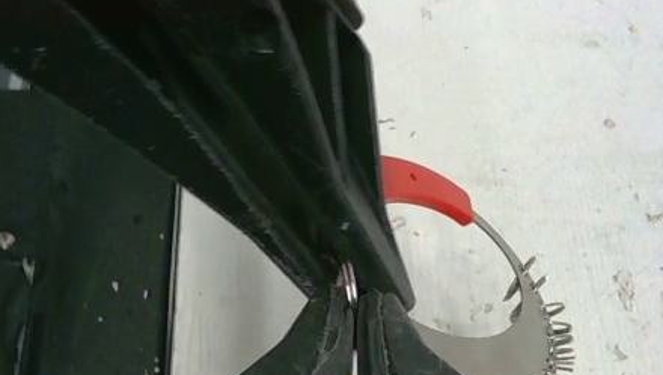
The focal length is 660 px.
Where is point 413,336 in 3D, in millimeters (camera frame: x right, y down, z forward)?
(14, 25, 110)

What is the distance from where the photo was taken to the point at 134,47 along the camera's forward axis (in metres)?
0.132

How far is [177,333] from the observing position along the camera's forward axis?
30.4 centimetres

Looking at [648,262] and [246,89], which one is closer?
[246,89]

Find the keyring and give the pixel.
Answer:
[494,243]

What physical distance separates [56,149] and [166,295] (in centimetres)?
9.9

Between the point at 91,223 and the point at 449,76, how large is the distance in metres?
0.211

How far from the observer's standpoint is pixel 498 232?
0.336m

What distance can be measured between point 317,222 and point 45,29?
66 mm

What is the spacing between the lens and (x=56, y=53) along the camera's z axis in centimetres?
12.7

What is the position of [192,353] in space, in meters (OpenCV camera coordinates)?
(-0.063, 0.076, 0.300)

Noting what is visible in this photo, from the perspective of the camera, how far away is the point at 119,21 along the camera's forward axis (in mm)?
131

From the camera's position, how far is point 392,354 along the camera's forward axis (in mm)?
100

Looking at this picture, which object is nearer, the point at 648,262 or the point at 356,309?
the point at 356,309

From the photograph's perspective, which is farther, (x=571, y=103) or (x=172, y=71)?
(x=571, y=103)

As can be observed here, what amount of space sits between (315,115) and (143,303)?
0.202 meters

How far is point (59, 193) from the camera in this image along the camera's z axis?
0.332 metres

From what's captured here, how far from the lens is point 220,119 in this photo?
144mm
